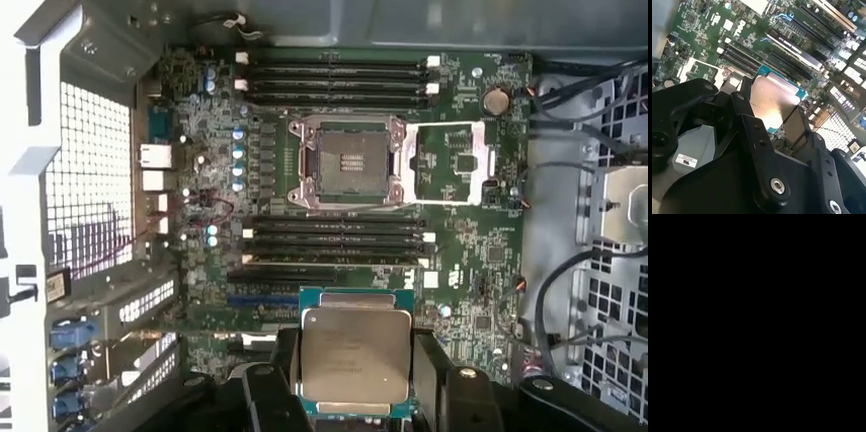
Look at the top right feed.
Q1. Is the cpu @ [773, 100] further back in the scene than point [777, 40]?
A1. no

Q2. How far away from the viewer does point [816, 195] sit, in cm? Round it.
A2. 7 cm

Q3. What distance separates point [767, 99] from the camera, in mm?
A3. 144 mm

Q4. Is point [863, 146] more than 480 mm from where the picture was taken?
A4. no

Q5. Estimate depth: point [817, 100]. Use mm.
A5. 346 mm

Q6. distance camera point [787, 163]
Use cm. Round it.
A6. 8 cm

